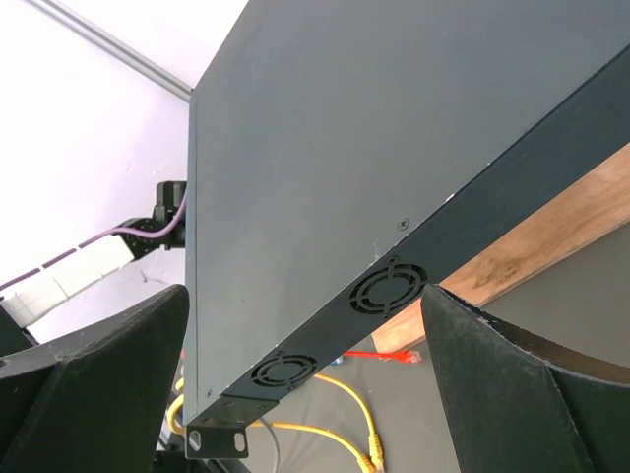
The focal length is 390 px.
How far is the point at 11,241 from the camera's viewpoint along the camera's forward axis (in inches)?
30.91

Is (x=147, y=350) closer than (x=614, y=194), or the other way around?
(x=147, y=350)

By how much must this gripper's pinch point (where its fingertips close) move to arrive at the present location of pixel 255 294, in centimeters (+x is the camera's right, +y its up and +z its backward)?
(-3.1, -1.1, -7.5)

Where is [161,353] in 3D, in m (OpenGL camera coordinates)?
(-0.048, -0.036, -0.121)

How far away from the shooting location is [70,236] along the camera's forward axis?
0.850m

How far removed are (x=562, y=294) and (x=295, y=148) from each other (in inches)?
12.42

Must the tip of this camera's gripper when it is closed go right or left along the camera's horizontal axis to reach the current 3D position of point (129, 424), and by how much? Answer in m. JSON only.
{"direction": "left", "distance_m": 0.045}

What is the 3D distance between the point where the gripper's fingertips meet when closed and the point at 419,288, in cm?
6.2

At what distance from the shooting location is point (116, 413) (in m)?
0.093

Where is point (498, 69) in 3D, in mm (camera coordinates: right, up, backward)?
(69, 64, -143)

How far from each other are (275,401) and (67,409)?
0.582 ft

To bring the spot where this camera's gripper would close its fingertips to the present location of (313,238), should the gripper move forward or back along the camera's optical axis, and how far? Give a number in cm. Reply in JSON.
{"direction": "forward", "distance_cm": 4.9}

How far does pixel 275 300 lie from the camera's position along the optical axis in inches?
8.09

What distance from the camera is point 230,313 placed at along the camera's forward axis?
0.778 ft

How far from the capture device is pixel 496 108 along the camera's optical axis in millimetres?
138

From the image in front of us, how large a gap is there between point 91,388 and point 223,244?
20.0 centimetres

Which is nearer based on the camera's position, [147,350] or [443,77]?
[147,350]

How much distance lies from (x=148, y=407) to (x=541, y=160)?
0.500ft

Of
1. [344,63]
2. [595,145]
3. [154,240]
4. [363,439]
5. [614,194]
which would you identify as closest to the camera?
[595,145]

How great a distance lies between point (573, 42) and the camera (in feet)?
0.407

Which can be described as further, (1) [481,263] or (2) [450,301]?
(1) [481,263]

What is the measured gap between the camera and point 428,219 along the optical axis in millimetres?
147

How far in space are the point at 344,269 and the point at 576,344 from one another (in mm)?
312

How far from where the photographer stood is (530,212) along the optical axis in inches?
6.12

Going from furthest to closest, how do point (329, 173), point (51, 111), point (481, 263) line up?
point (51, 111), point (481, 263), point (329, 173)

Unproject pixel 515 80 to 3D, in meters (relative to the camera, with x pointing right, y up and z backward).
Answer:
(0.071, 0.057, -0.136)

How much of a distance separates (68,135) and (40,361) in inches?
36.68
